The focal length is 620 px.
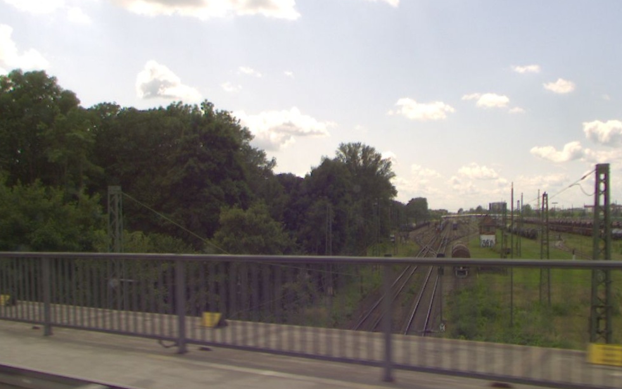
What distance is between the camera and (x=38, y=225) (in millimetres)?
43631

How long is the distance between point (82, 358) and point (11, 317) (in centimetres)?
371

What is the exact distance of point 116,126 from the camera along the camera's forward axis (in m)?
68.4

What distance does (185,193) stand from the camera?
2501 inches

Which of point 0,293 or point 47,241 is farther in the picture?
point 47,241

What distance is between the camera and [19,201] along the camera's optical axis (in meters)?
44.9

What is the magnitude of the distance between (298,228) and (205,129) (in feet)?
63.7

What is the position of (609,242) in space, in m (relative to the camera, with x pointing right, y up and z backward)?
(9.55, -1.51, -19.96)

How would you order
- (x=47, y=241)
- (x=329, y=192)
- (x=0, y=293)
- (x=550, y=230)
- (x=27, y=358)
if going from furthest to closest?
(x=329, y=192) → (x=550, y=230) → (x=47, y=241) → (x=0, y=293) → (x=27, y=358)

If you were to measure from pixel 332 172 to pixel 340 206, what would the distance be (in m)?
4.14

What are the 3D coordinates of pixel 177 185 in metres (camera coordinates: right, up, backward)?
(-13.74, 0.85, -64.06)

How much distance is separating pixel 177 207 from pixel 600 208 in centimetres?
4917

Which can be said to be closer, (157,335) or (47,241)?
(157,335)

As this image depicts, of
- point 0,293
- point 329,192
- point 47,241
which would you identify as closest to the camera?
point 0,293

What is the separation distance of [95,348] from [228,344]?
1.80 meters

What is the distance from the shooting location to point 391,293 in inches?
196

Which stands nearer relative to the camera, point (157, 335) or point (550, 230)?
point (157, 335)

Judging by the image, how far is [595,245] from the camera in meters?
20.3

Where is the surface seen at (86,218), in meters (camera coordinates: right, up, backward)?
(-17.52, -1.80, -48.29)

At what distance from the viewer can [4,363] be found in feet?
20.3

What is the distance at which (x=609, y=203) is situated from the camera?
2000cm

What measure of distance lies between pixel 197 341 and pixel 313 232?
2618 inches

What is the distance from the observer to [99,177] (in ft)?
222
